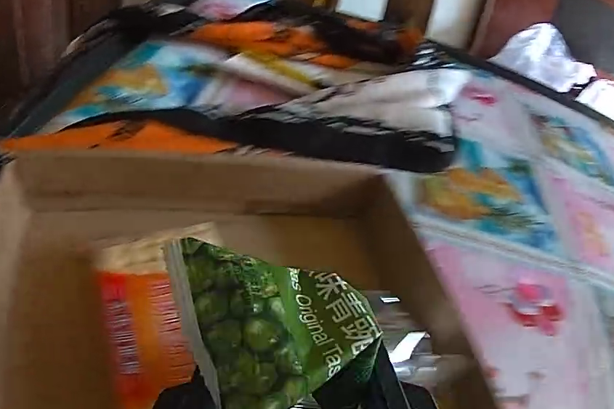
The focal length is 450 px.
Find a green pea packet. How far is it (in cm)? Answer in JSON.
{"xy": [275, 338], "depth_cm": 9.1}
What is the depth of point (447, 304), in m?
0.198
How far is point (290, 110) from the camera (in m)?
0.303
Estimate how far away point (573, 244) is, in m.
0.309
